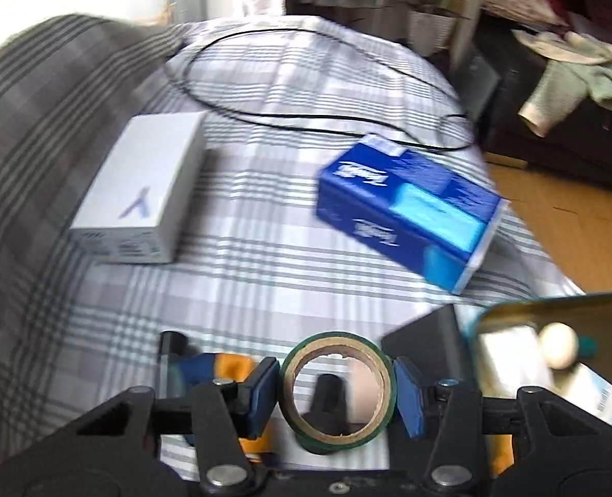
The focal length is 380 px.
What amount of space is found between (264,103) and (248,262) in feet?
0.882

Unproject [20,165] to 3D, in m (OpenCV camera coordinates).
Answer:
(-0.264, -0.080, 0.274)

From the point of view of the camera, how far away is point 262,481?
0.060 metres

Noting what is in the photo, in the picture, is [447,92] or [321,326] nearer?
[321,326]

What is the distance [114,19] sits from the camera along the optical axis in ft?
1.464

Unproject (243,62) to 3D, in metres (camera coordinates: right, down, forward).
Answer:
(-0.104, -0.294, 0.553)

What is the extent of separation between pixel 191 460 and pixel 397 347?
0.562ft

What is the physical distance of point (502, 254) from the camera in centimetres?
36.3

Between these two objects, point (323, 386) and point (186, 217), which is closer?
point (323, 386)

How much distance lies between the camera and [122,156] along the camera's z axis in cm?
36.1

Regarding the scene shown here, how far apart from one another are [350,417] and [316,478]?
18.7 cm

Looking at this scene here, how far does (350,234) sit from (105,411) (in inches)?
11.78

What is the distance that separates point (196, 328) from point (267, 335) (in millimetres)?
59

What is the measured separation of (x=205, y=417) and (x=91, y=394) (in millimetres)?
250

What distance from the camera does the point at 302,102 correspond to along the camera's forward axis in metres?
0.512

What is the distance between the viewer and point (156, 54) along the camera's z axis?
536 mm

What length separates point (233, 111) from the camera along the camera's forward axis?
1.629 feet

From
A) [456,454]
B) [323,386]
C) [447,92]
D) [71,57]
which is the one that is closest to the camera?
[456,454]

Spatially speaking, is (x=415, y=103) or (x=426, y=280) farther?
(x=415, y=103)

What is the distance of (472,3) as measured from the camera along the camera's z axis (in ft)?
3.157

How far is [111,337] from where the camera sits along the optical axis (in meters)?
0.295

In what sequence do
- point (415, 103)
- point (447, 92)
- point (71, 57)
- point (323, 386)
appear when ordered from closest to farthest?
point (323, 386), point (71, 57), point (415, 103), point (447, 92)

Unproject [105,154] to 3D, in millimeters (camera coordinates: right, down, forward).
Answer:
(-232, -110, 391)
